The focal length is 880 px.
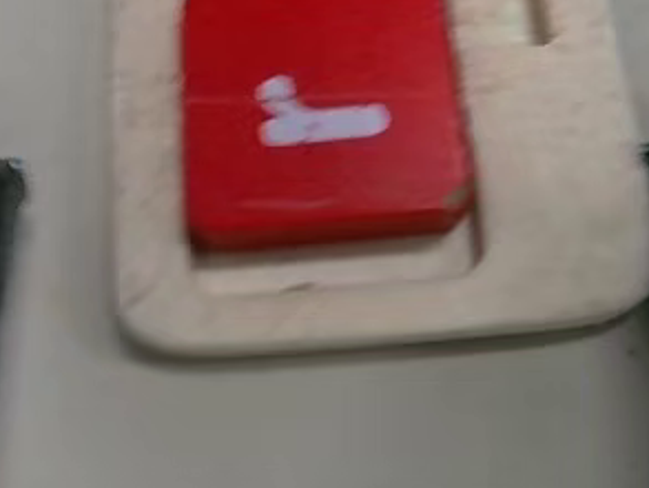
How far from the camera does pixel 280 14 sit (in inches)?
3.83

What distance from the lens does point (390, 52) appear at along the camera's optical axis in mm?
95

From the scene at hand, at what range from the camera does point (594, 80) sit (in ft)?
0.32

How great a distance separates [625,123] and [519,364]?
0.03m

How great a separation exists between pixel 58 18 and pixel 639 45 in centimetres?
7.0

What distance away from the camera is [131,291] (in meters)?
0.10

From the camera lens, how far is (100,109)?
102 millimetres

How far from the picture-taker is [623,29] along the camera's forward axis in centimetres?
10.1

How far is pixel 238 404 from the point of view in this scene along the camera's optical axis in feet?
0.31

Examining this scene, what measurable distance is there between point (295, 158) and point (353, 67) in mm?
12

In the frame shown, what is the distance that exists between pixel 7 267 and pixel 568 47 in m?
0.07

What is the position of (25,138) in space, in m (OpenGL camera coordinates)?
(-0.036, 0.012, -0.101)

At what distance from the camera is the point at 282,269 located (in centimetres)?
9.6

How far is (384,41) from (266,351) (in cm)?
3.6

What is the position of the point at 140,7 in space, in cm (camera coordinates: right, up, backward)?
(-2.3, 2.9, -10.4)

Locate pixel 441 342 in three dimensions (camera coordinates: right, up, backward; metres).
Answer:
(0.012, -0.010, -0.094)

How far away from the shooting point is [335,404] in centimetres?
9.3

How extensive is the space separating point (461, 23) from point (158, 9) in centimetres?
3.7
